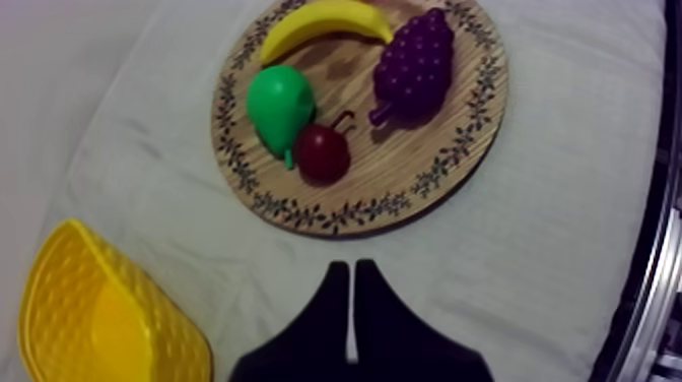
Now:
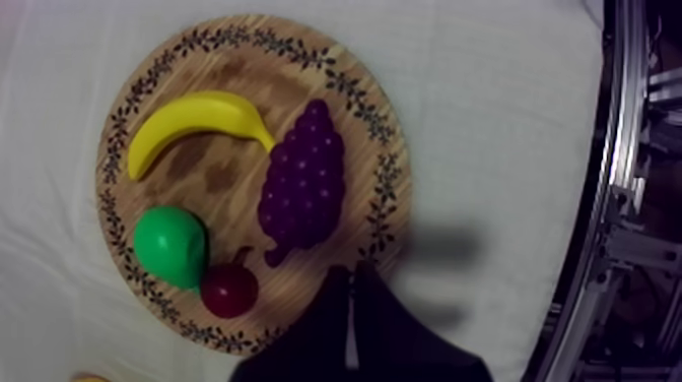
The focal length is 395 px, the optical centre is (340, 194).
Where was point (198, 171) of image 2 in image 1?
[323, 64]
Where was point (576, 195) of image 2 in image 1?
[655, 120]
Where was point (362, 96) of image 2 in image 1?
[472, 18]
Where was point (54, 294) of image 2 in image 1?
[131, 173]
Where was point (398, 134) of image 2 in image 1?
[498, 44]
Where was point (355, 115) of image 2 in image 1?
[465, 30]
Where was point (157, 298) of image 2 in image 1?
[241, 168]
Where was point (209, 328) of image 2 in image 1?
[284, 200]
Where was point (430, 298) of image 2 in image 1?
[521, 191]
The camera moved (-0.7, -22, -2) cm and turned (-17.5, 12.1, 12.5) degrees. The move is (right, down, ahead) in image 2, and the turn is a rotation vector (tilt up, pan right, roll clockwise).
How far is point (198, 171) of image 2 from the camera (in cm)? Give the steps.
Same point in image 1: (323, 64)
Lens distortion: too large to triangulate
Depth by eye ≈ 36.1 cm
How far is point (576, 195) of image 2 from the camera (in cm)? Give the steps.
Same point in image 1: (655, 120)
Lens distortion: too large to triangulate
Depth by eye ≈ 31.6 cm
